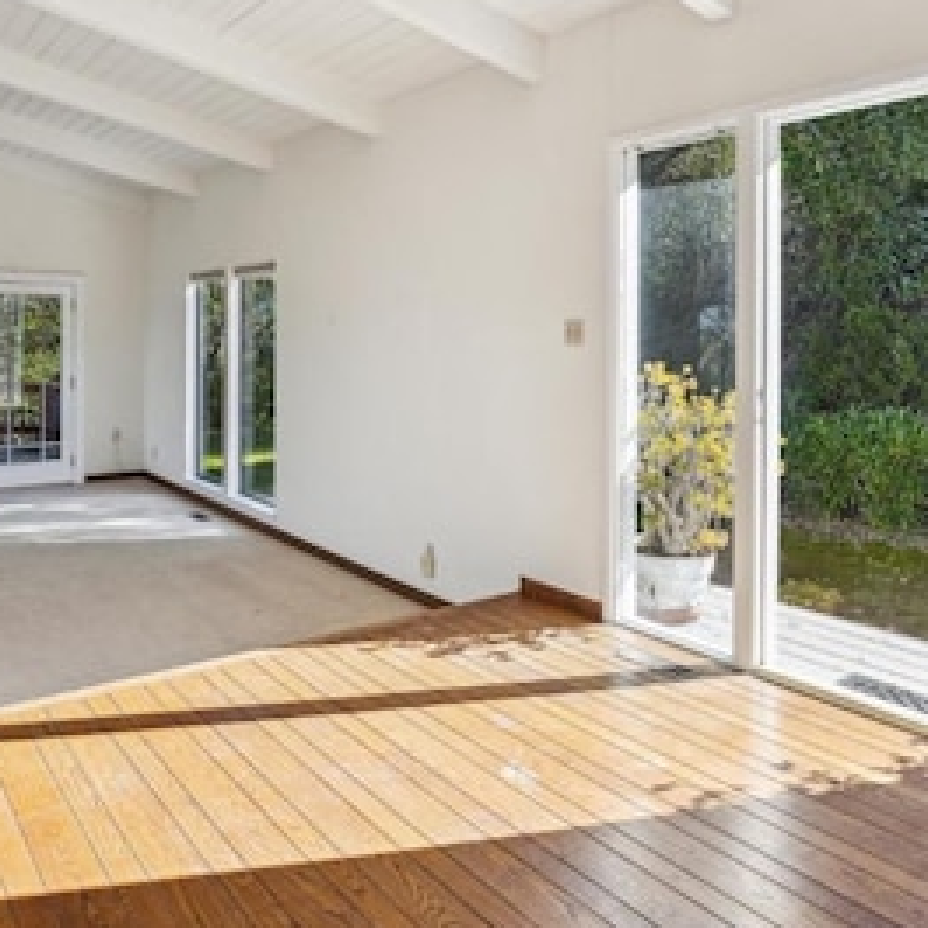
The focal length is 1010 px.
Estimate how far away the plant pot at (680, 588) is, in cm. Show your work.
Endpoints: (635, 561), (716, 561)
Physical size ≈ 33.1 cm
Size in the image = 716 − 635 = 81 px
Distance from the camera = focal length × physical size ÷ size in the image = 1010 × 33.1 ÷ 81 = 412.7 cm
